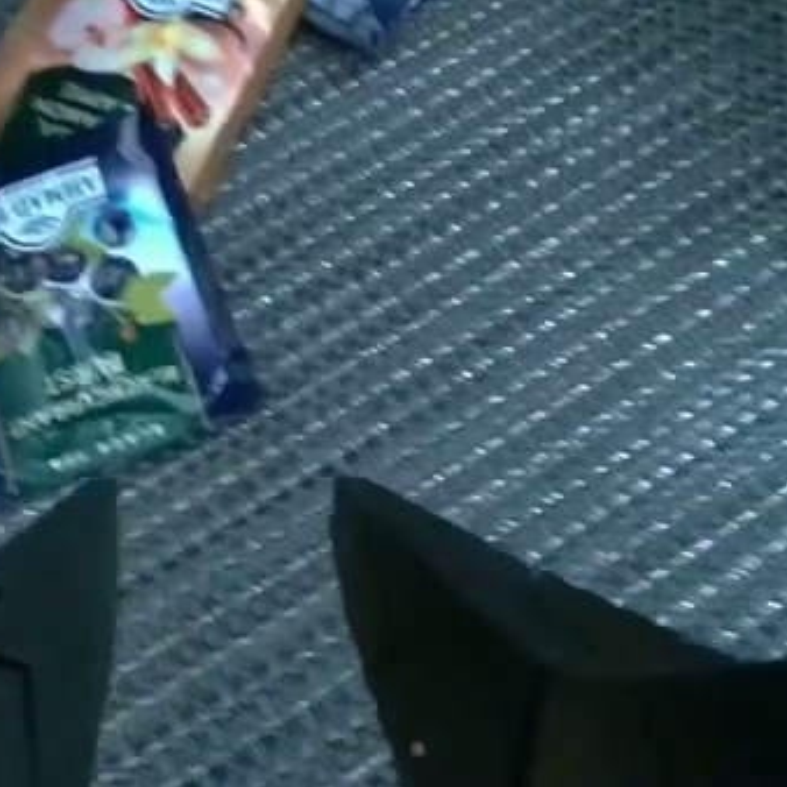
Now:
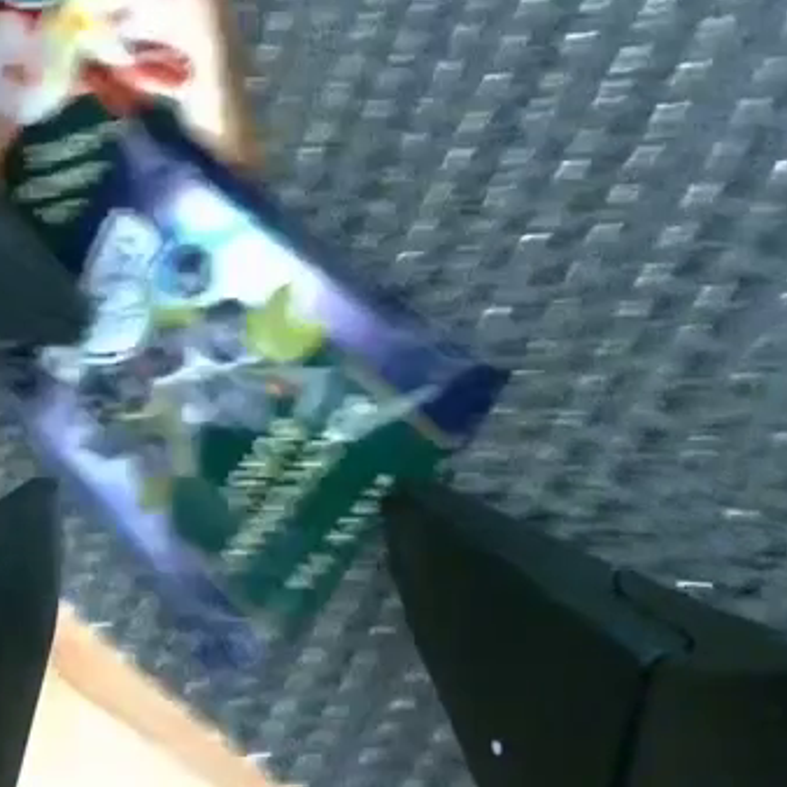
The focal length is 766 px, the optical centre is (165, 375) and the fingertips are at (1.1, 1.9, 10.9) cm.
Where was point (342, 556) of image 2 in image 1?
[96, 463]
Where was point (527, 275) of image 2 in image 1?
[321, 351]
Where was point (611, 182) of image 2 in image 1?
[391, 330]
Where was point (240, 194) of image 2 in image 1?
[175, 206]
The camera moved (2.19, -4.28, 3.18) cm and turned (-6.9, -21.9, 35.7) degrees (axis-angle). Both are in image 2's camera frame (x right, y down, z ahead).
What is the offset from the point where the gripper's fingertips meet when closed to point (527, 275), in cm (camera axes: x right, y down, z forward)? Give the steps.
In image 1: (321, 351)
Lens distortion: small
Corrected for the turn = (321, 351) rotated by (6.9, 21.9, -35.7) degrees = (569, 49)
Parallax in y = 49 - 275 = -226 px
Pixels from centre = 49 - 375 = -326 px
Depth = (focal length * move down - pixels from centre * move ahead) / parallax = (766 * (-4.28) - (-326) * 3.18) / (-226) = (-3278.48 - (-1036.68)) / (-226) = -2241.8 / (-226) = 9.9 cm
Right of the camera = (x - centre x) * depth / focal length = (527 - 165) * 9.9 / 766 = 4.7 cm
Down from the camera = (y - centre y) * depth / focal length = (275 - 375) * 9.9 / 766 = -1.3 cm
Offset = (right, down, depth) - fingertips = (4.7, -1.3, 9.9) - (1.1, 1.9, 10.9) = (3.6, -3.2, -1.0) cm
Would closing now pinch that exact spot? no
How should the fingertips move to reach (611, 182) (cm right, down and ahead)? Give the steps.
In image 1: (391, 330)
Lens distortion: small
Corrected for the turn = (391, 330) rotated by (6.9, 21.9, -35.7) degrees = (635, -33)
Parallax in y = -33 - 182 = -215 px
Pixels from centre = -33 - 375 = -408 px
Depth = (focal length * move down - pixels from centre * move ahead) / parallax = (766 * (-4.28) - (-408) * 3.18) / (-215) = (-3278.48 - (-1297.44)) / (-215) = -1981.04 / (-215) = 9.2 cm
Right of the camera = (x - centre x) * depth / focal length = (611 - 165) * 9.2 / 766 = 5.4 cm
Down from the camera = (y - centre y) * depth / focal length = (182 - 375) * 9.2 / 766 = -2.3 cm
Offset = (right, down, depth) - fingertips = (5.4, -2.3, 9.2) - (1.1, 1.9, 10.9) = (4.3, -4.2, -1.7) cm
Would closing now pinch that exact spot? no
